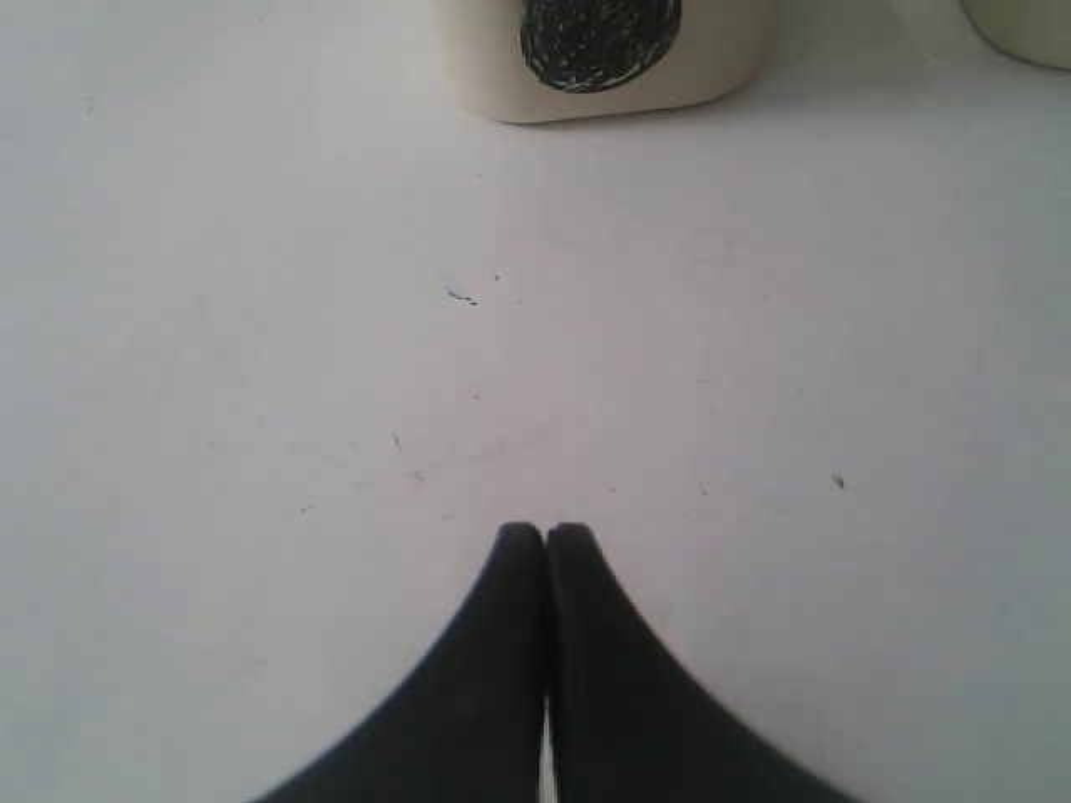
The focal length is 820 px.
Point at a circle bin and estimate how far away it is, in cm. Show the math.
Location: (588, 57)
Endpoints: (447, 61), (760, 61)
Size in the image = 760 - 447 = 313 px
True size ~ 13.7 cm
Depth = focal length * true size / size in the image = 820 * 13.7 / 313 = 35.9 cm
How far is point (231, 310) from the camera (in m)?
0.31
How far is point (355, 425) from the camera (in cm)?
26.7
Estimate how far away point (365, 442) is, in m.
0.26
